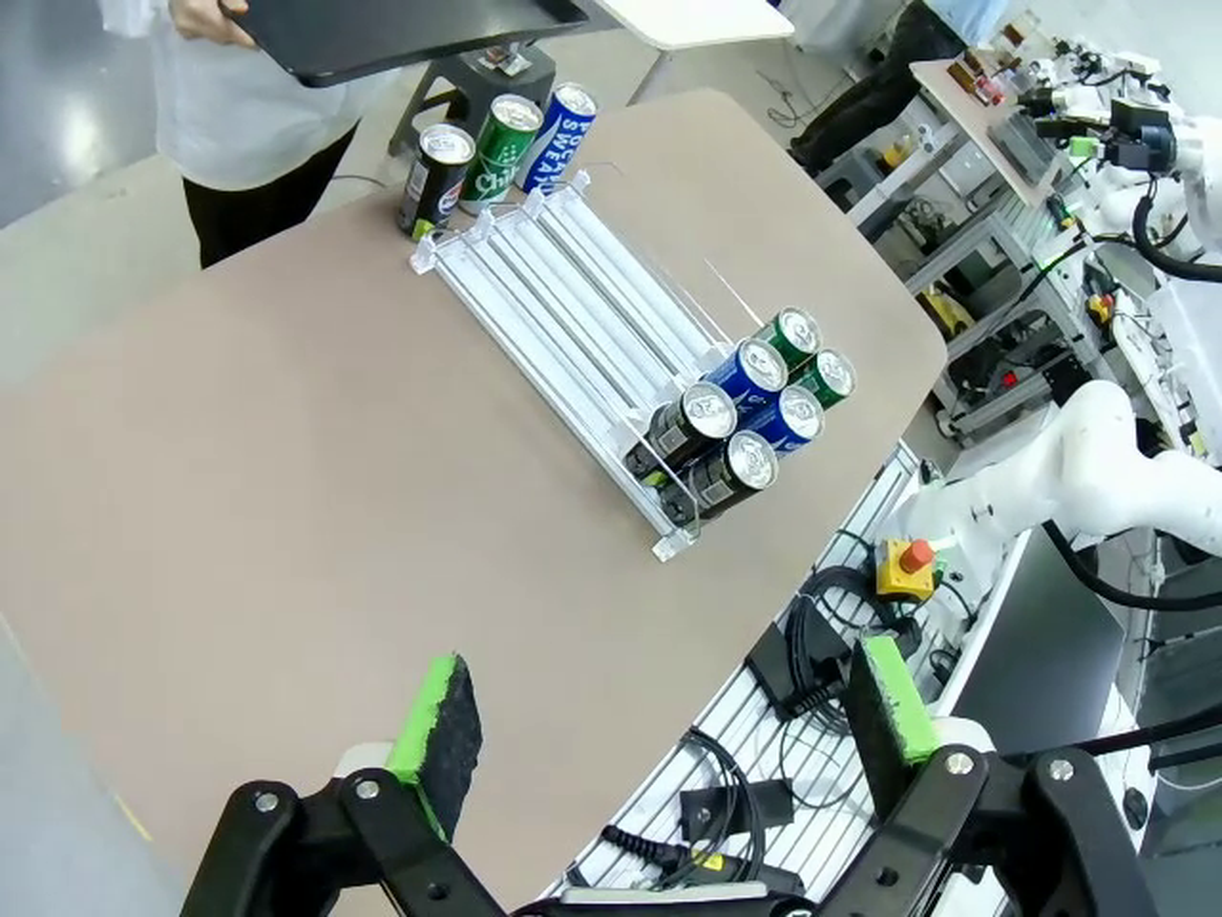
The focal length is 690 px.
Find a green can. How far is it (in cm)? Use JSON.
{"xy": [516, 119], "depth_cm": 59.1}
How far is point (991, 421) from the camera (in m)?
2.374
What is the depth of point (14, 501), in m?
0.396
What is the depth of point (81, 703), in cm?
37.6
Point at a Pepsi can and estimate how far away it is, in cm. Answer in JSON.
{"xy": [753, 373], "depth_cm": 60.7}
